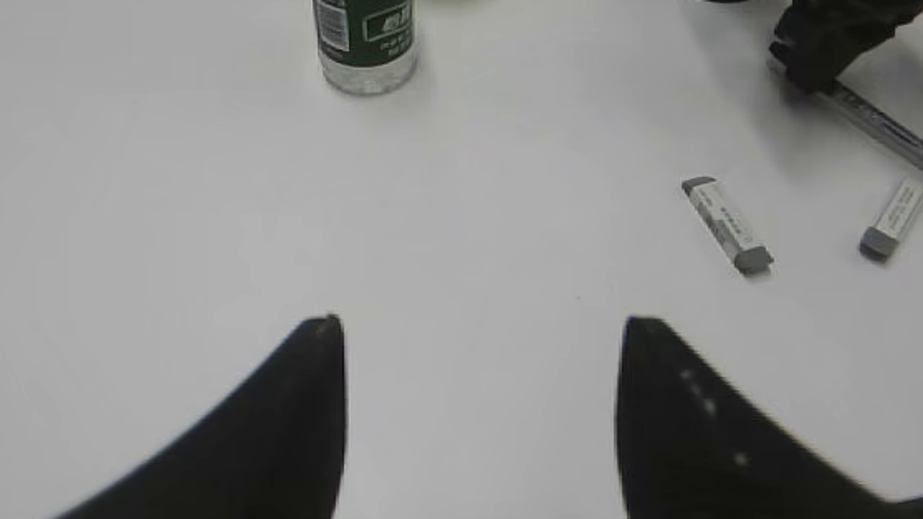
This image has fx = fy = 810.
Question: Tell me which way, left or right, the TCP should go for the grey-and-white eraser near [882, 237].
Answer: right

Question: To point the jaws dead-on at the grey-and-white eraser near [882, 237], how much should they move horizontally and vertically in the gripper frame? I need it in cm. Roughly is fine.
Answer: right by 21 cm and down by 11 cm

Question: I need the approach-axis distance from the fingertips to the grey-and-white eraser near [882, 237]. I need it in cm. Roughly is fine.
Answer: 28 cm

